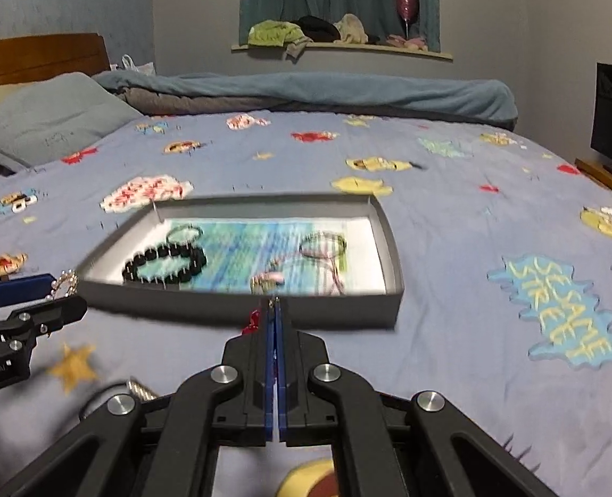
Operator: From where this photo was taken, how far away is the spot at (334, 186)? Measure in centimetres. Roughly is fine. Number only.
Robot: 51
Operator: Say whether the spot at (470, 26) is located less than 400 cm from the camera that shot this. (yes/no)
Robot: yes
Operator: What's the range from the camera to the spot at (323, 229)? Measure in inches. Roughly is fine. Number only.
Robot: 15
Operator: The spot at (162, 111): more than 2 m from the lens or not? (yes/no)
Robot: no
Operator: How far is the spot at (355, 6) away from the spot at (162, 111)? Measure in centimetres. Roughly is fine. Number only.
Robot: 215
